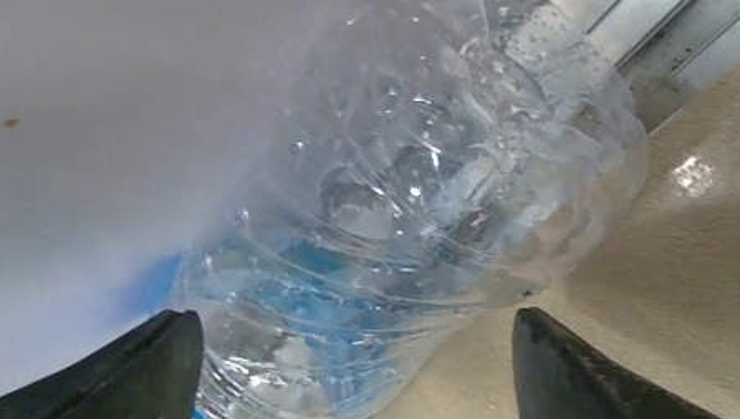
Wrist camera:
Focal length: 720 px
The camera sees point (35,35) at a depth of 0.087 metres.
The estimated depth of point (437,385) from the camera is 0.193 metres.
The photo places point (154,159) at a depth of 0.128 metres.
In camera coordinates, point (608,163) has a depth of 0.121 metres.
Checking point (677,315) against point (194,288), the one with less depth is point (677,315).
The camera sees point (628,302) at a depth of 0.148 metres.
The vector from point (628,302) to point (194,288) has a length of 0.096 metres.
